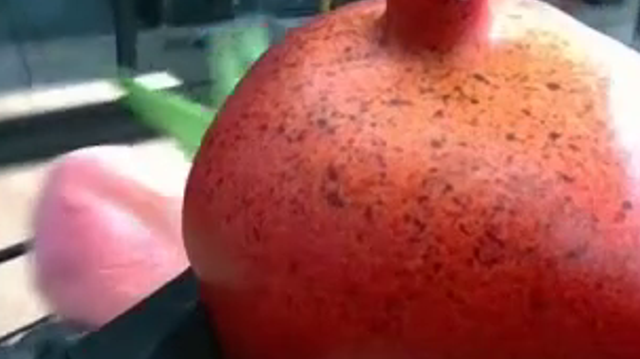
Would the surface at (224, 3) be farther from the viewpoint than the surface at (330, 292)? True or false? true
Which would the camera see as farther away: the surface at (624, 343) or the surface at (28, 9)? surface at (28, 9)
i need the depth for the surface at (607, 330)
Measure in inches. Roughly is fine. 3
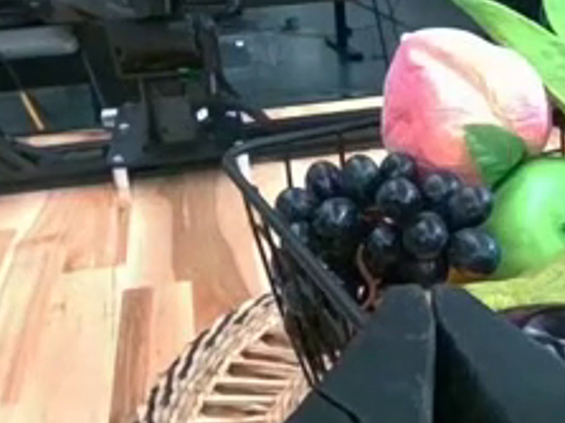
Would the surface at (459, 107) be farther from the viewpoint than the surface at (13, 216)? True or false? false
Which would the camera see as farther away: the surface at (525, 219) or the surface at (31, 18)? surface at (31, 18)
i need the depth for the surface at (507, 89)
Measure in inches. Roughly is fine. 13
